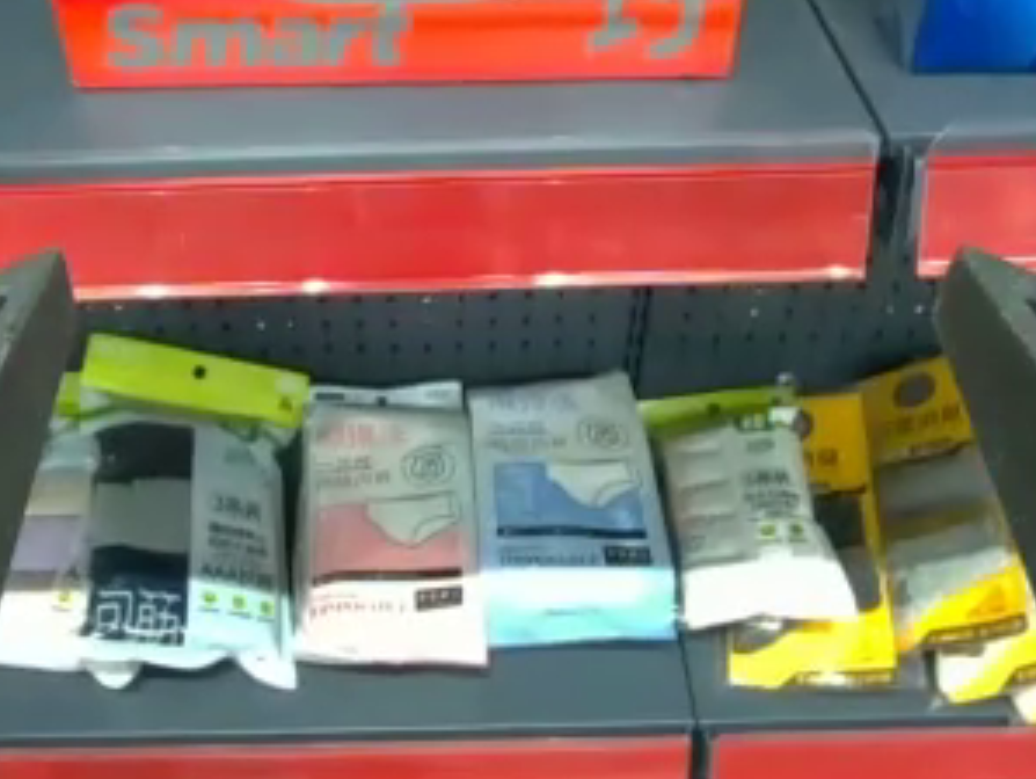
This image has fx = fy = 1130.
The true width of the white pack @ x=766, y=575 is 95mm.
